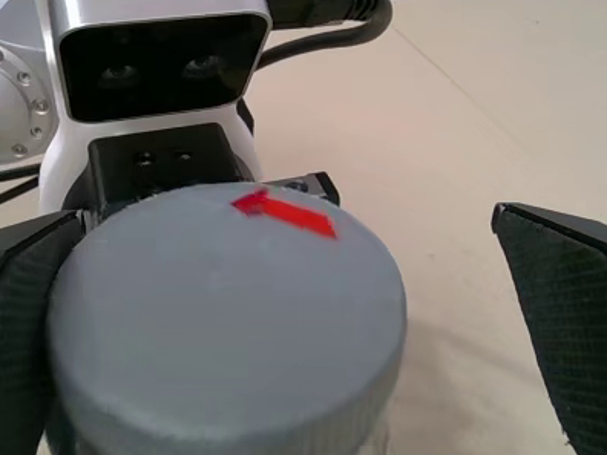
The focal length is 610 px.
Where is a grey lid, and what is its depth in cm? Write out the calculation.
Position in the image: (229, 343)
Edge pixels: (51, 333), (405, 333)
Apparent size = 405 − 51 = 354 px
Real size ≈ 4.5 cm
Depth = focal length × real size ÷ apparent size = 610 × 4.5 ÷ 354 = 7.8 cm
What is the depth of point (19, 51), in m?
0.193
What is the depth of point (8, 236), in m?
0.081
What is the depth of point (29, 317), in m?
0.076
